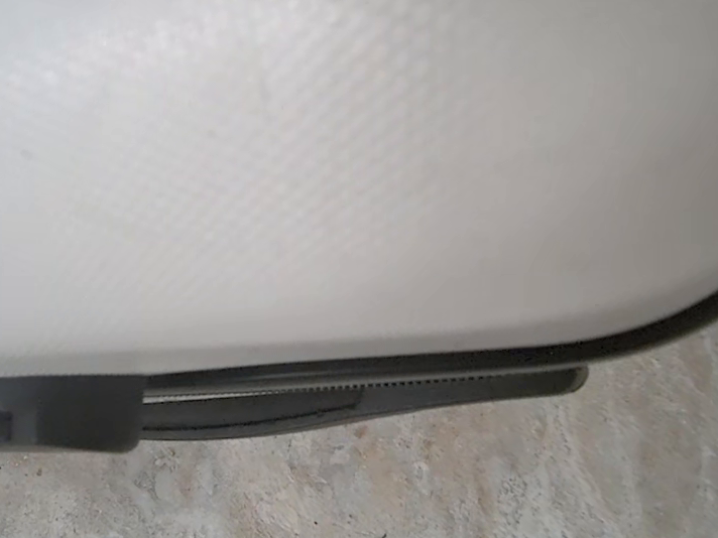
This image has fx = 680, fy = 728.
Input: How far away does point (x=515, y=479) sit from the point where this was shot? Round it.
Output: 23 cm
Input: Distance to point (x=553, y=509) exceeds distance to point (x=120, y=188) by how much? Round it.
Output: 16 cm
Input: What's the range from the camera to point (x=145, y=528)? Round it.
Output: 30 cm
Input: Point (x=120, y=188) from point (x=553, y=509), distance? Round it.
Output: 20 cm
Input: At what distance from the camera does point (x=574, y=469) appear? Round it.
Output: 22 cm
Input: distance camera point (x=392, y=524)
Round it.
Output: 25 cm
